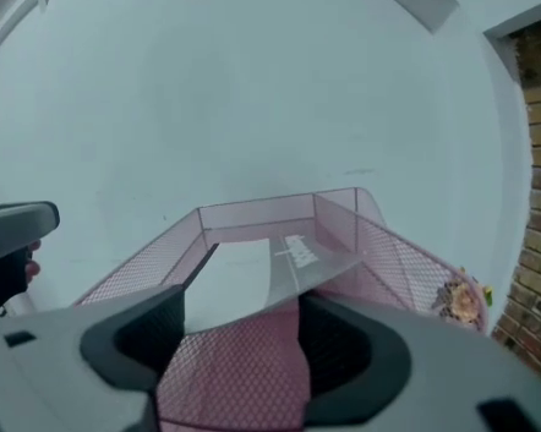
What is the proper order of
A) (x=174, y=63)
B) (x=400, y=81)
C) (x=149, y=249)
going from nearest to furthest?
1. (x=149, y=249)
2. (x=174, y=63)
3. (x=400, y=81)

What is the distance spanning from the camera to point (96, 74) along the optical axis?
0.274 meters

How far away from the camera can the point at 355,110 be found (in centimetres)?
35.6

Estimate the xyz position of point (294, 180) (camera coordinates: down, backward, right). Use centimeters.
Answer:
(-7.5, -38.7, 5.1)

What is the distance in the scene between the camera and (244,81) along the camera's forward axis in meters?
0.325

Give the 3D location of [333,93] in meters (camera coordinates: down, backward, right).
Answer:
(-0.258, -0.344, 0.142)

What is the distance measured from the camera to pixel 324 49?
0.315 meters

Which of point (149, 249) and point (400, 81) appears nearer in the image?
point (149, 249)

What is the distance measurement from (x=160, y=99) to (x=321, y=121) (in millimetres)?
357

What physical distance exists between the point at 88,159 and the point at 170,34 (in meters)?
0.384

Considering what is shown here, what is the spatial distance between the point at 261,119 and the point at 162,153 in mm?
232

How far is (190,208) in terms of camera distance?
0.390 meters

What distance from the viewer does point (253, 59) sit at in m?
0.313

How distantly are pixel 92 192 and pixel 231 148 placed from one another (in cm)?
40.4

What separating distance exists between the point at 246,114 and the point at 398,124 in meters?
0.355

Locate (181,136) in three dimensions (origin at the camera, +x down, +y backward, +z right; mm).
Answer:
(-171, -347, -189)

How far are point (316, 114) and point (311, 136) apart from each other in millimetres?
49

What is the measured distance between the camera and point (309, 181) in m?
0.390

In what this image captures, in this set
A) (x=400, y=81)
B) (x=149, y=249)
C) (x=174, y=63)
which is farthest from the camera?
(x=400, y=81)

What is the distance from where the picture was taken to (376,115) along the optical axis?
361mm

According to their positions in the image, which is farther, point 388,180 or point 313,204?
point 388,180

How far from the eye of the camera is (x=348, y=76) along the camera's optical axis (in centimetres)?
33.4

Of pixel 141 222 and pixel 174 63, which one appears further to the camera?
pixel 141 222
